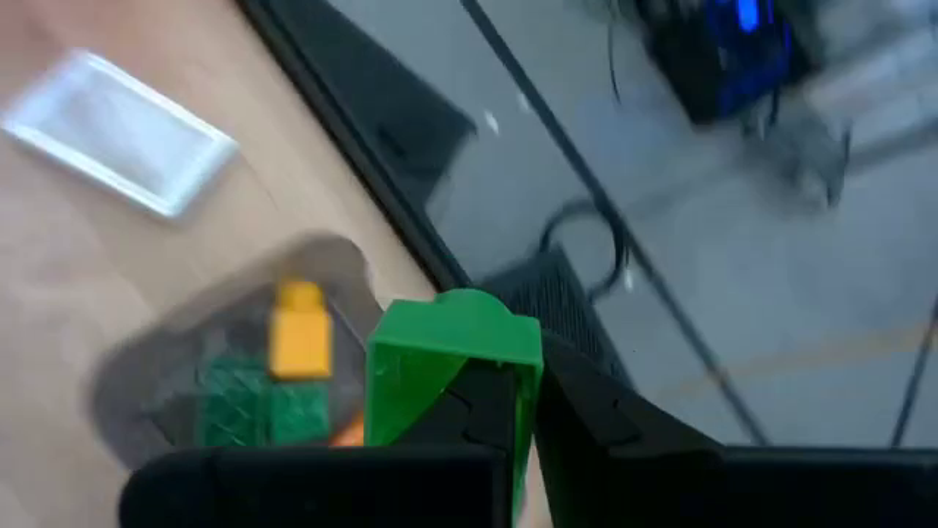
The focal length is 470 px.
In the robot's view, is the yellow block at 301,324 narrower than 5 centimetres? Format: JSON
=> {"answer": true}
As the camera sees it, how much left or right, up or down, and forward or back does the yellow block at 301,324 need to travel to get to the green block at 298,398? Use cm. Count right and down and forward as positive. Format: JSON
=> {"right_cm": 0, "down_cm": 4, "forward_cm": 0}
